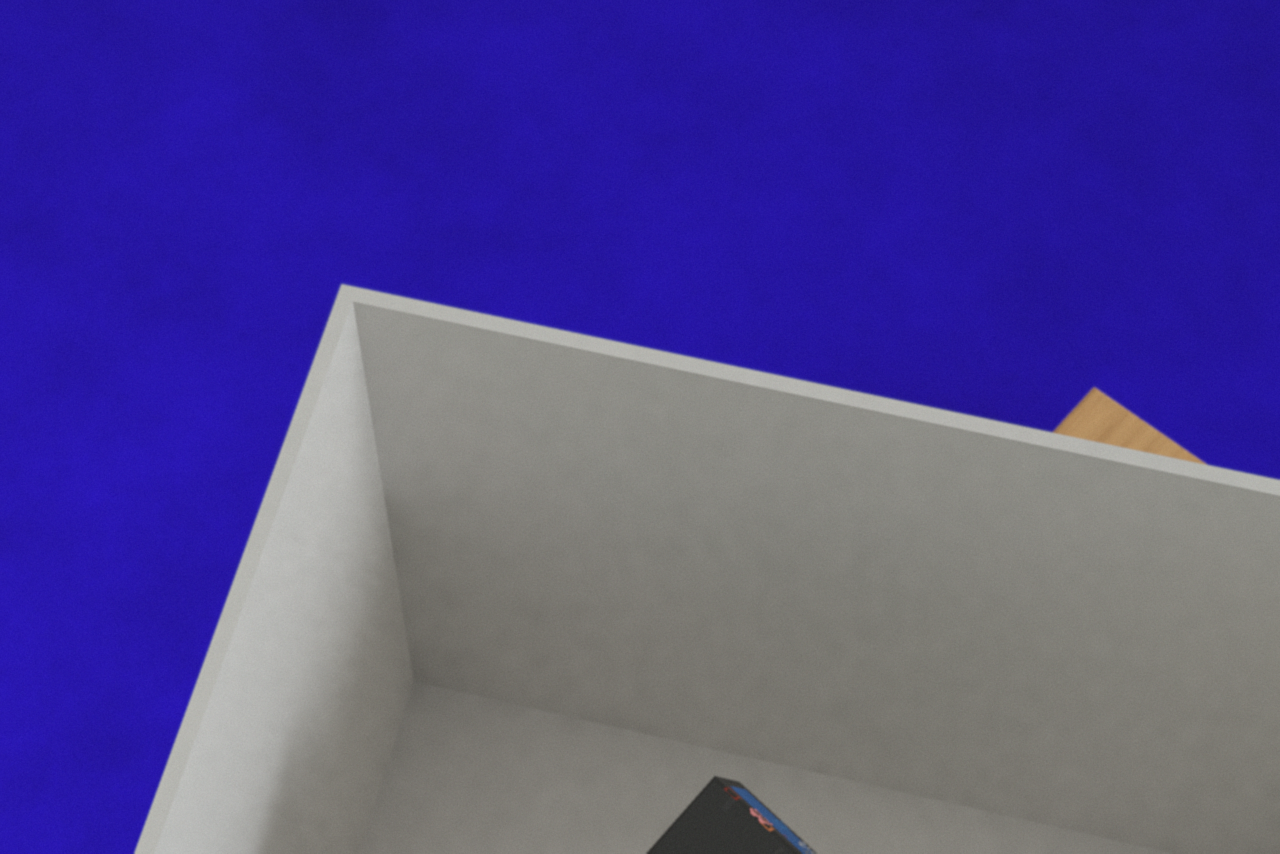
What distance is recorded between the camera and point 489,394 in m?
0.699

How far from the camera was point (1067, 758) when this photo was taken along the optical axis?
2.613 ft

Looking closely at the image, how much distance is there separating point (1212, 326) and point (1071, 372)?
53 mm

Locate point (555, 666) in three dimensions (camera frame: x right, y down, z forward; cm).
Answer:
(-2.6, 7.2, 82.8)

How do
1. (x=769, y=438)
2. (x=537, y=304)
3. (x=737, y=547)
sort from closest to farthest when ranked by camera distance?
1. (x=769, y=438)
2. (x=737, y=547)
3. (x=537, y=304)

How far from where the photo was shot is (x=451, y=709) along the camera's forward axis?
2.816 feet

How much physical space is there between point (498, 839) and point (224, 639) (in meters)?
0.227

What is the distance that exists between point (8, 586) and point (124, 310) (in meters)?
0.110

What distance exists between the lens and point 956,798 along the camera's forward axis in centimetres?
83.9

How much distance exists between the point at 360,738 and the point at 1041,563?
0.215m

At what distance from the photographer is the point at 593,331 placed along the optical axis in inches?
36.78

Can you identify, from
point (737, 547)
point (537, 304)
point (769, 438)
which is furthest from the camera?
point (537, 304)

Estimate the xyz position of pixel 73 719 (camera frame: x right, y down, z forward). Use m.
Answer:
(-0.178, 0.092, 0.860)

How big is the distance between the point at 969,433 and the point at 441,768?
25.7 centimetres

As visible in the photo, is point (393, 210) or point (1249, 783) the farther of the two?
point (393, 210)

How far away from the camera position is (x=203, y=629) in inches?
34.48

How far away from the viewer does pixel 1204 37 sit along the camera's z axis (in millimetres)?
1000

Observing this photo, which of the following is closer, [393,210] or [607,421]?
[607,421]

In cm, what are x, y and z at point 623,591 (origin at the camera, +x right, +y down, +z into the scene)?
(-0.5, 4.7, 77.5)

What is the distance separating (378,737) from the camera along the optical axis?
32.51 inches

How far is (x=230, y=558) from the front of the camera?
2.917 feet

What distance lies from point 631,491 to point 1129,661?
0.466 feet
